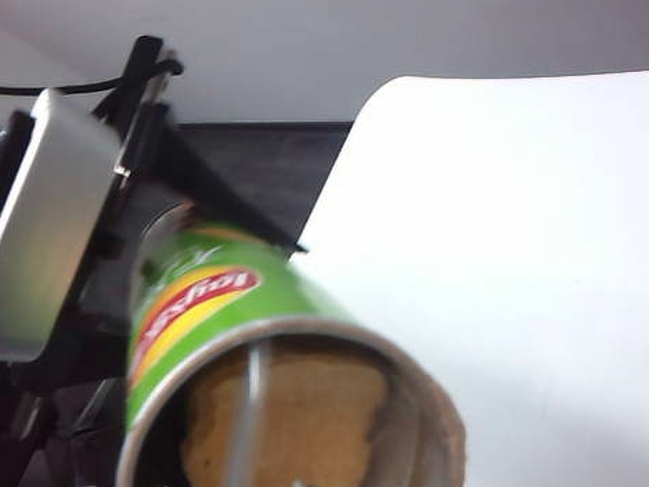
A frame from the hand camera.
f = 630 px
Need depth of the white desk near (561,309) from the camera. (in centimeters) No need to be exact. Spell it out.
forty-one centimetres
What's the camera depth reading for the chips near (296,425)? (in centimeters) No need to be exact. Spell it out.
fifteen centimetres
How far into the scene is the spot at pixel (36,75), counting from the camera? (in centimeters) No need to be exact. Spell it out.
two hundred sixty-five centimetres
Measure the straight-line distance from the white desk near (561,309) to the chips near (296,425). (in centimeters) No need to be exact. Spell it out.
thirty centimetres
